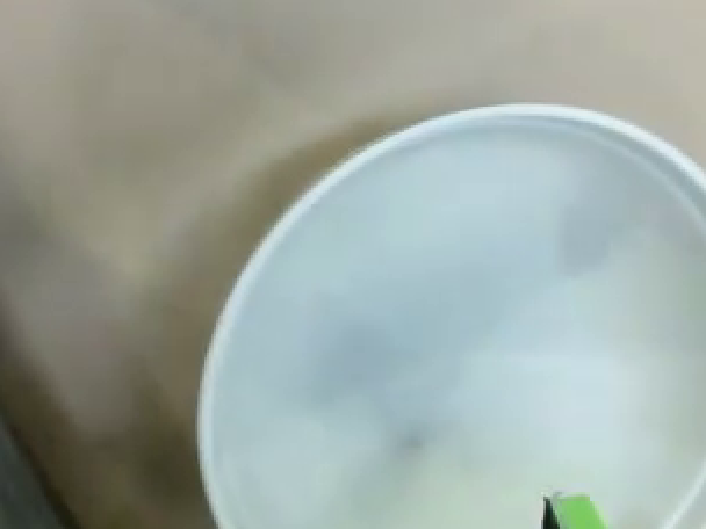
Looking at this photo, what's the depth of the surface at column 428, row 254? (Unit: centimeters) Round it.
17
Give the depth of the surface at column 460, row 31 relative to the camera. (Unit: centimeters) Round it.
18
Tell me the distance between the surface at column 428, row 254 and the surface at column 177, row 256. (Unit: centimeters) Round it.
5
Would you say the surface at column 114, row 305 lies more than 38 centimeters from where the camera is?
no
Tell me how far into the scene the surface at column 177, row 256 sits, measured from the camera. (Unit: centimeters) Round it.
17
